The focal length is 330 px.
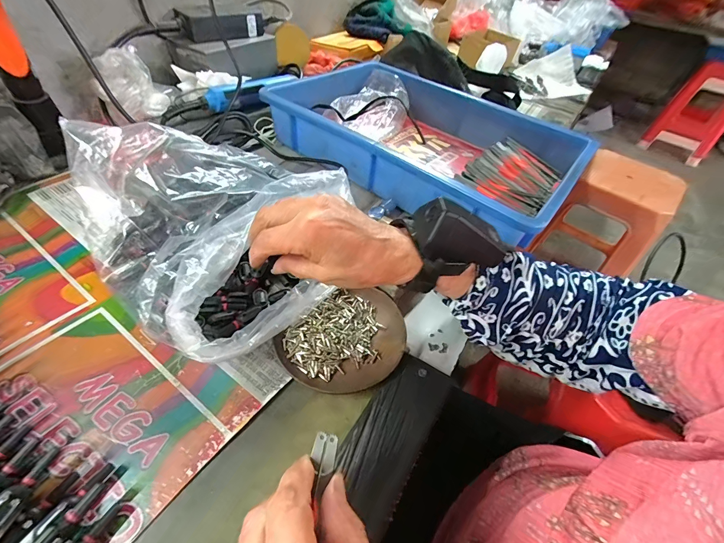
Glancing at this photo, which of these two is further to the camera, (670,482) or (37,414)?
(37,414)

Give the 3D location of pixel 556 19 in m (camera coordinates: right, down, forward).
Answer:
(0.707, -0.917, 1.191)

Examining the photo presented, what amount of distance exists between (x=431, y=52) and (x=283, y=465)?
2.365ft

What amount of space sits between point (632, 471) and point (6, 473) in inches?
15.22

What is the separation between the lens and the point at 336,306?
12.27 inches

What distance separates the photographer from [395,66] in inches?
24.28

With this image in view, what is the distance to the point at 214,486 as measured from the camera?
0.217m

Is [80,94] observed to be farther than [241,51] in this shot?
No

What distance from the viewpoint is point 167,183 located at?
1.031 ft

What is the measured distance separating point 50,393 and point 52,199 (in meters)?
0.262

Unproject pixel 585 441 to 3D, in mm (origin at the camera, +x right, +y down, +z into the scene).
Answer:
(262, 200, 385)

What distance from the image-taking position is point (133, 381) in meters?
0.259

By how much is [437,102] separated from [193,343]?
582mm

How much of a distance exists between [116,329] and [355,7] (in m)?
0.919

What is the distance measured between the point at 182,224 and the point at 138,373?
14.7cm

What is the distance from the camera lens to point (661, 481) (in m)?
0.193

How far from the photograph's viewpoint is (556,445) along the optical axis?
376 millimetres

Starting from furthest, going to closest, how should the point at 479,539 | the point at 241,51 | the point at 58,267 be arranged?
the point at 241,51
the point at 58,267
the point at 479,539

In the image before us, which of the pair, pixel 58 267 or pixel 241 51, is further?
pixel 241 51

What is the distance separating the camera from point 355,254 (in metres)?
0.236

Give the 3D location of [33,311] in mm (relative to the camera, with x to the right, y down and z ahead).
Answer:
(-288, 35, 288)

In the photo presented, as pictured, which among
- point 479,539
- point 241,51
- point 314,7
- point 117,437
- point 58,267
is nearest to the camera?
point 117,437

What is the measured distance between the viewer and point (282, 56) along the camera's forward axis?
61.2cm
